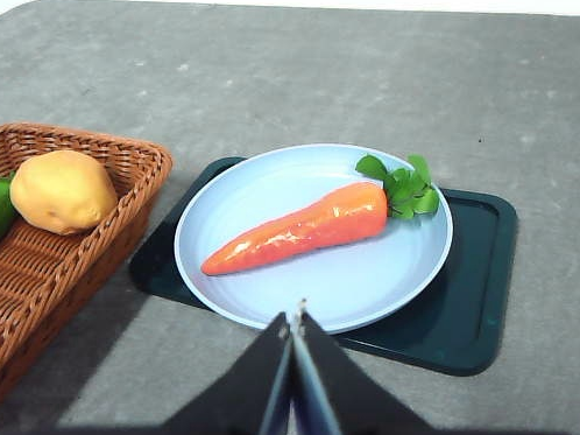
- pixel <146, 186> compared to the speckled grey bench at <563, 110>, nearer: pixel <146, 186>
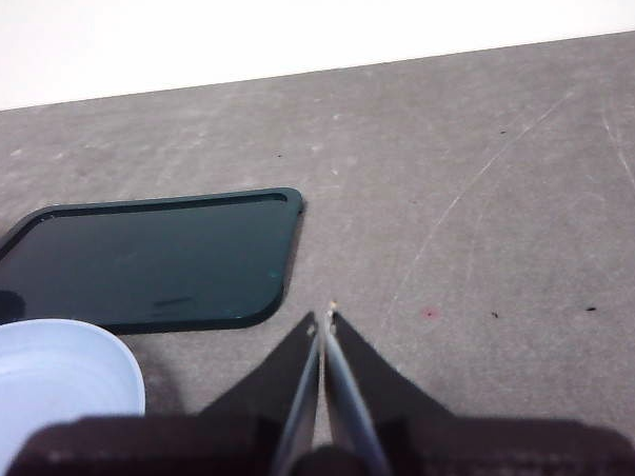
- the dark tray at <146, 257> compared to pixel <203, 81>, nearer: the dark tray at <146, 257>
